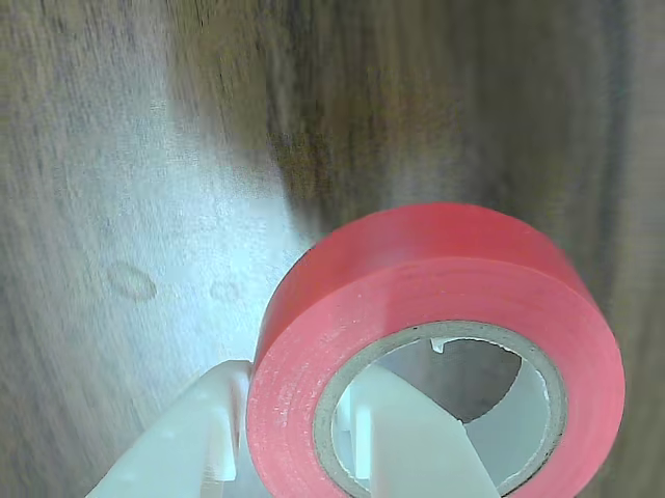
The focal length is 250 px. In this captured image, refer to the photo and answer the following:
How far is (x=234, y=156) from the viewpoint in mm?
133

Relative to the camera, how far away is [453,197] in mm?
146

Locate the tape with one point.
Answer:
(416,280)

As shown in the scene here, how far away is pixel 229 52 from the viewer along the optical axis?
0.120m

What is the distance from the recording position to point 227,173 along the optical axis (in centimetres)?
13.5

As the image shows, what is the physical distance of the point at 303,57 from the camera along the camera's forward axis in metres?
0.123

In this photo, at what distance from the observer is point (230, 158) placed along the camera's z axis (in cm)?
13.3

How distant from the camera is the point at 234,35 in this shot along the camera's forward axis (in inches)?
4.66

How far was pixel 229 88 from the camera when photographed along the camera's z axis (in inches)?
4.91
